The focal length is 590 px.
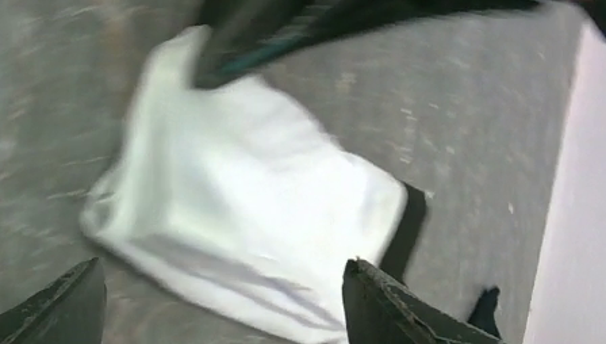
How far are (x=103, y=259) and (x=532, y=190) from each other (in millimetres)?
546

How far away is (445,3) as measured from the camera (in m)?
0.198

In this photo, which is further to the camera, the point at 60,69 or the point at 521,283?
the point at 521,283

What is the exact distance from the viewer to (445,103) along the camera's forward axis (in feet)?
1.415

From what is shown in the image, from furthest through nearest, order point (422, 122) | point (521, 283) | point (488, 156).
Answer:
point (521, 283), point (488, 156), point (422, 122)

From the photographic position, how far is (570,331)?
699 millimetres

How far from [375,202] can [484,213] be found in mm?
248

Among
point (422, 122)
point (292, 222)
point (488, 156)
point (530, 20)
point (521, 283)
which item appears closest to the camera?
point (292, 222)

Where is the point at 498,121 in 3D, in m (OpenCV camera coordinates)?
(0.166, -0.043, 0.533)

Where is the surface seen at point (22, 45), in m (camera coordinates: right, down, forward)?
(-0.083, -0.037, 0.165)

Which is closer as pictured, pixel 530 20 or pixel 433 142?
pixel 433 142

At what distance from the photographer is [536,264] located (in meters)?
0.699

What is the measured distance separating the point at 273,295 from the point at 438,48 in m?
0.240

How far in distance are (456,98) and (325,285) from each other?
22.9cm

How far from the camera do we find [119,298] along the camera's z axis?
0.202 metres

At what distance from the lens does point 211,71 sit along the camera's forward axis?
20.5cm

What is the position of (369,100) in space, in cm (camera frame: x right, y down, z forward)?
(3.6, -4.0, 34.0)

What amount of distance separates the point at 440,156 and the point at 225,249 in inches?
10.47

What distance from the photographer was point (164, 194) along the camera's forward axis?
182mm

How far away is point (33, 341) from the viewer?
87 mm

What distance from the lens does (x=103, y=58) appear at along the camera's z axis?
0.620 feet

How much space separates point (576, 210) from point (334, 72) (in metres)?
0.529

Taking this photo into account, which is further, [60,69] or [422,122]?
[422,122]
